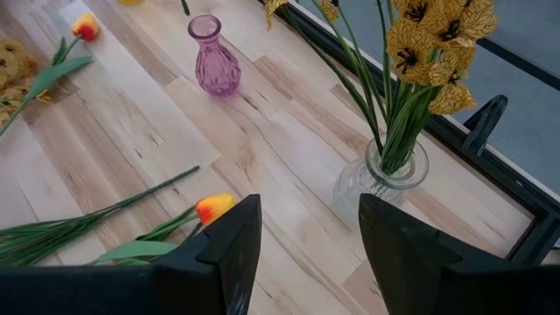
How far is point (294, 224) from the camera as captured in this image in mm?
337

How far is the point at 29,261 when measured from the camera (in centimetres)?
32.0

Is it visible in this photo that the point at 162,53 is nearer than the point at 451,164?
No

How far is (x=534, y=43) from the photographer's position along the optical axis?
5.033 feet

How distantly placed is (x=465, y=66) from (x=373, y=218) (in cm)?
9.2

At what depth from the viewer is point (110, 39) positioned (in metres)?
0.464

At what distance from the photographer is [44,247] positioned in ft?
1.068

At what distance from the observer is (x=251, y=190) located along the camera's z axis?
355mm

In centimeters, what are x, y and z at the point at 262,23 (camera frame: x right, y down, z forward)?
(-3.4, -22.6, 47.3)

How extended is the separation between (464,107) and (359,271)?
0.232m

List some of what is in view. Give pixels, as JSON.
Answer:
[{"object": "clear vase", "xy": [383, 182]}]

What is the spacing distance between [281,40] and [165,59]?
0.185 metres

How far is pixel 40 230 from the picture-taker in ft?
1.088

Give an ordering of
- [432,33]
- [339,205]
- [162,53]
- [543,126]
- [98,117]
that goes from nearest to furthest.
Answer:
[432,33] < [339,205] < [98,117] < [162,53] < [543,126]

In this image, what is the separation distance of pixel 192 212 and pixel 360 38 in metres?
1.539

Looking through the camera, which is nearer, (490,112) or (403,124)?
(403,124)

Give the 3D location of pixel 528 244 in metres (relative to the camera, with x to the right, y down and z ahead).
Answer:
(0.271, 0.095, 0.310)

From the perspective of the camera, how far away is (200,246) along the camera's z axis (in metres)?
0.066
